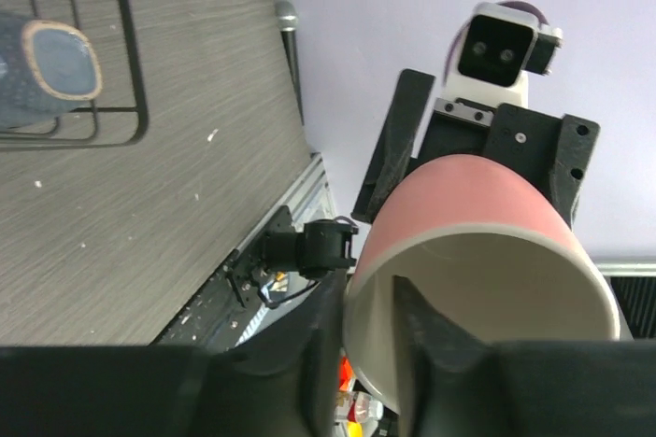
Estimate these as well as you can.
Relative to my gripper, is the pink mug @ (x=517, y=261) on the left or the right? right
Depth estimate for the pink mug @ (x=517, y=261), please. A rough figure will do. about 162 mm
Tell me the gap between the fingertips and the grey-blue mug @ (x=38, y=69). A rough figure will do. about 213 mm
